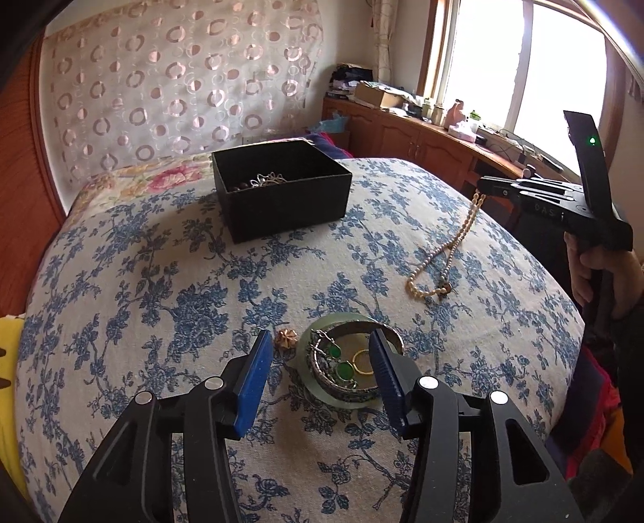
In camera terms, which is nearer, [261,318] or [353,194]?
[261,318]

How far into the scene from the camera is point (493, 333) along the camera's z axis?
0.608ft

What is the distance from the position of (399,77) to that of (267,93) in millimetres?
1133

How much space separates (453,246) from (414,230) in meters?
0.053

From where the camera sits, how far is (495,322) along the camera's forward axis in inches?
7.67

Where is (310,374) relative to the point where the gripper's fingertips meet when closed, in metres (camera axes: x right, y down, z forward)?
(-0.007, 0.029, 0.017)

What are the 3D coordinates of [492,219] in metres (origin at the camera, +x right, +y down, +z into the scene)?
(0.290, -0.093, 0.343)

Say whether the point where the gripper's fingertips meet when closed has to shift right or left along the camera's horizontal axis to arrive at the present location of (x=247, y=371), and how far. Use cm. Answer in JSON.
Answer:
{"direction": "left", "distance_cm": 2.7}

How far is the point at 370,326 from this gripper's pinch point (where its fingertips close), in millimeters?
57

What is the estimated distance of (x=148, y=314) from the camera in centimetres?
16.4

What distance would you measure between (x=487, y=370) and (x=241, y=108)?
7.173ft

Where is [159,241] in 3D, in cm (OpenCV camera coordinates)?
(-17.5, -3.5, 22.5)

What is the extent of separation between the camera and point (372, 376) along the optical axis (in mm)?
152

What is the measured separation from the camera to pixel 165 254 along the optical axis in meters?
0.213

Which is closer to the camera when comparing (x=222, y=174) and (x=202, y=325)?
(x=202, y=325)

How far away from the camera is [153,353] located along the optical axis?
0.143 metres

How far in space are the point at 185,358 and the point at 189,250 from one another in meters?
0.117

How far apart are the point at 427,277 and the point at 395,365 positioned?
0.537ft

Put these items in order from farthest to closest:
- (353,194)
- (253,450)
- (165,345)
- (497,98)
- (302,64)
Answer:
(302,64) → (497,98) → (353,194) → (165,345) → (253,450)

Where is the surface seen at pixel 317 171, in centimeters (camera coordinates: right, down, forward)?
(-0.6, -13.0, 29.6)

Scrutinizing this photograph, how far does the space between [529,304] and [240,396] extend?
30.9 cm

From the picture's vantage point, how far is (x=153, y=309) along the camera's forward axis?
0.554 feet

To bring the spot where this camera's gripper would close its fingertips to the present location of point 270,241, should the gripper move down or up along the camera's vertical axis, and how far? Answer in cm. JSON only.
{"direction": "up", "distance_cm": 6.7}

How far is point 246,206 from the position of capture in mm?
207

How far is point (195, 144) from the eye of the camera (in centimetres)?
162.7

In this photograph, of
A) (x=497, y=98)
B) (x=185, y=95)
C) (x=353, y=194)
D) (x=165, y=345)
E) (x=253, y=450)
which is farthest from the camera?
(x=185, y=95)

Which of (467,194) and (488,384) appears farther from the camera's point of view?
(467,194)
